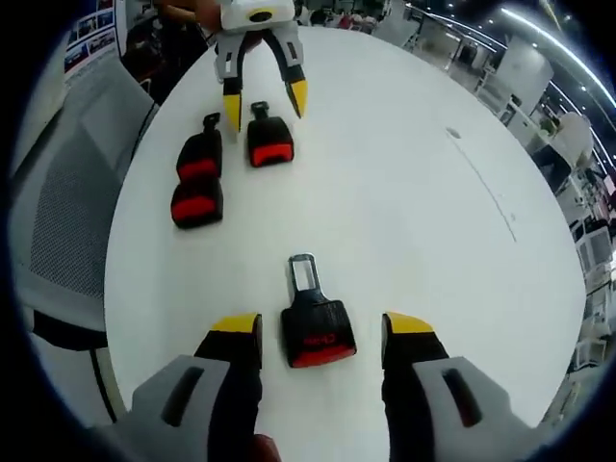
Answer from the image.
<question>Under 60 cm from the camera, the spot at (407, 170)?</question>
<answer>Yes.</answer>
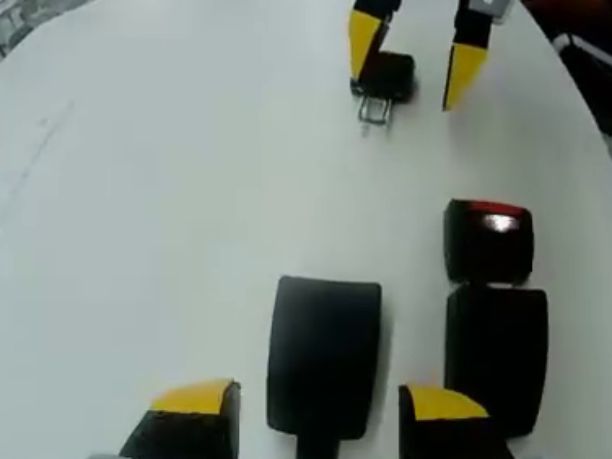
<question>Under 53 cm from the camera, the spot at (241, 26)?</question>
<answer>Yes.</answer>
